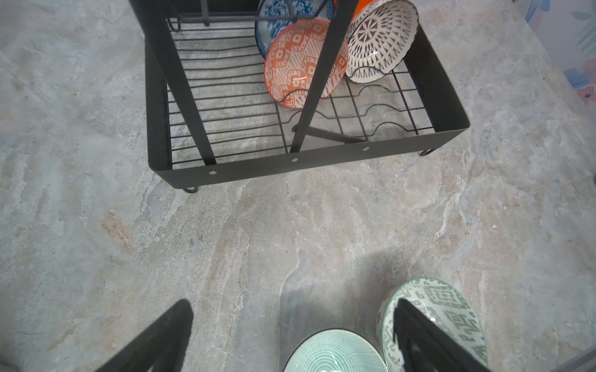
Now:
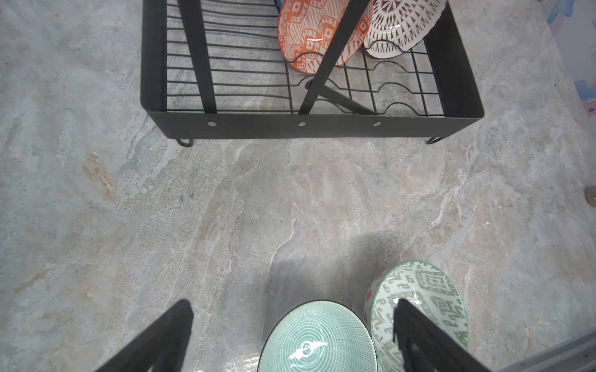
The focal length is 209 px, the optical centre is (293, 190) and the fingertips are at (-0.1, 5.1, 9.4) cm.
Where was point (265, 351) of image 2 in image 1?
out of view
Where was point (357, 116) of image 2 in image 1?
[345, 145]
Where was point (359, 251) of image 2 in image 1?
[366, 272]
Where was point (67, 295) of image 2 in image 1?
[94, 348]
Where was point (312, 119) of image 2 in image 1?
[303, 155]
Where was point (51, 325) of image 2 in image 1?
out of view
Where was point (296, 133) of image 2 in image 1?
[291, 168]
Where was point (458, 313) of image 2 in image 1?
[473, 327]
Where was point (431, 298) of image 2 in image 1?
[444, 312]
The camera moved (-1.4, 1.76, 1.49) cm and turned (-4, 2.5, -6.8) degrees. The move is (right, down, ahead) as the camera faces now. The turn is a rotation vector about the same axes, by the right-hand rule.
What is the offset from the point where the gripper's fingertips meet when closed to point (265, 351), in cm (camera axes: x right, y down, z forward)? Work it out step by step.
Match in image 1: out of view, so can't triangulate
Estimated depth: about 18.3 cm
Right of the camera: about -2.4 cm
Down from the camera: about 13.3 cm
From the fingertips = (right, down, depth) - fingertips = (-2.4, 13.3, 18.3) - (-0.1, 5.1, 9.4) = (-2.3, 8.2, 8.9) cm
Is that point where the fingertips would close? no
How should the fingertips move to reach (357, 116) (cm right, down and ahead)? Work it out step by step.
Match in image 1: (345, 145)
Lens distortion: small
Without the rotation = (345, 145) rotated by (4, -2.5, 6.8) degrees = (342, 136)
Parallax in y = 136 - 116 = 20 px
Pixels from centre = 136 - 190 = -54 px
Depth = (focal length * move down - pixels from centre * move ahead) / parallax = (209 * 1.76 - (-54) * 1.49) / 20 = (367.84 - (-80.46)) / 20 = 448.3 / 20 = 22.4 cm
Right of the camera: about 6.9 cm
Down from the camera: about -7.5 cm
From the fingertips = (right, down, depth) - fingertips = (6.9, -7.5, 22.4) - (-0.1, 5.1, 9.4) = (7.0, -12.6, 13.0) cm
Is that point where the fingertips would close? no
